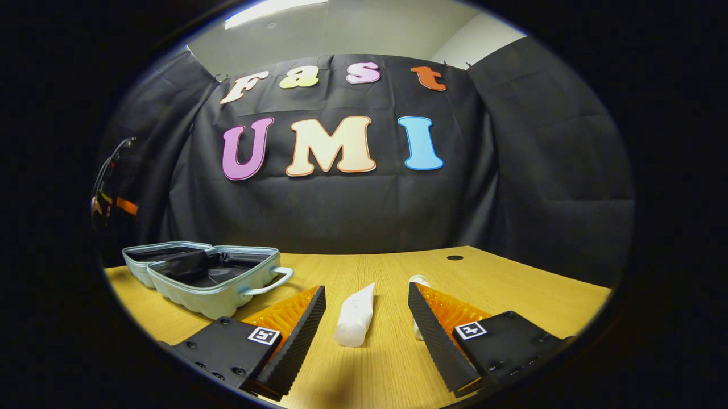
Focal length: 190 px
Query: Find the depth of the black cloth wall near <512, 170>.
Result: 73.2 cm
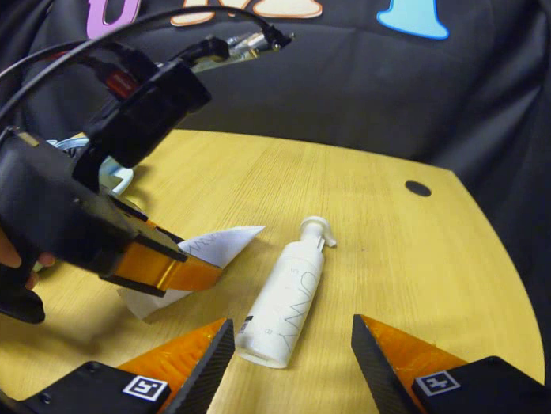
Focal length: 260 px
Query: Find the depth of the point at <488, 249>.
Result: 29.8 cm
